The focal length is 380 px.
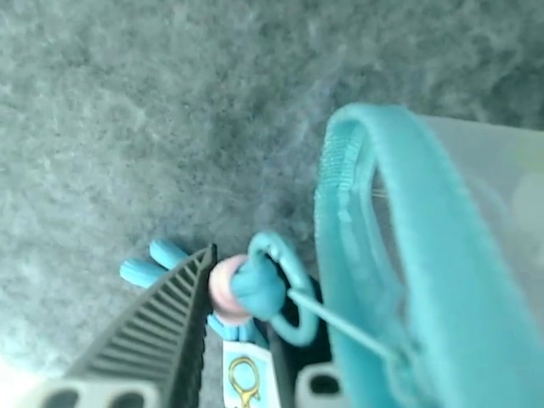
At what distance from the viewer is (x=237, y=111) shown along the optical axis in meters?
0.120

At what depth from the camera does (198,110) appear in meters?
0.120

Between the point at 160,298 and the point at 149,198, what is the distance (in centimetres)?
3.4

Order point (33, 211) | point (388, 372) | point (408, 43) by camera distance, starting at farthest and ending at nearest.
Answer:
point (33, 211), point (408, 43), point (388, 372)

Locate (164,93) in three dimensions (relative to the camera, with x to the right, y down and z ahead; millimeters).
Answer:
(-33, -35, 119)

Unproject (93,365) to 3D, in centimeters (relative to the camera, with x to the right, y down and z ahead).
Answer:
(-4.2, 3.8, 9.2)

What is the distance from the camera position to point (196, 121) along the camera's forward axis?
12.1 cm

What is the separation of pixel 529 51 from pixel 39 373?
203 millimetres

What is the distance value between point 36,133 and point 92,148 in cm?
1.8

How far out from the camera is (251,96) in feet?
0.388

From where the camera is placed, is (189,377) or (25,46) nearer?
(189,377)

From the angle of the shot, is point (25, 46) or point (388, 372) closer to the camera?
point (388, 372)

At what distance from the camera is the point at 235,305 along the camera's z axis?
12.1cm

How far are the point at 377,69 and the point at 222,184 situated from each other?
0.059m

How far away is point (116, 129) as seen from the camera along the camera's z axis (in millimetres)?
123

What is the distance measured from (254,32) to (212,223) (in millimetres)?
61

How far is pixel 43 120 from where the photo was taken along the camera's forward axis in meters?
0.124

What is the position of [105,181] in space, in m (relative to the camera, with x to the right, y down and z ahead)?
(-0.055, -0.008, 0.128)

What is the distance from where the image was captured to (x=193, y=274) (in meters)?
0.126

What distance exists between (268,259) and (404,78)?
0.222ft

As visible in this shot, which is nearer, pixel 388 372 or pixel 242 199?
pixel 388 372

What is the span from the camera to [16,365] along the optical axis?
0.150m

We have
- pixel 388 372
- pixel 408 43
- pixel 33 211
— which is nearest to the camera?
pixel 388 372
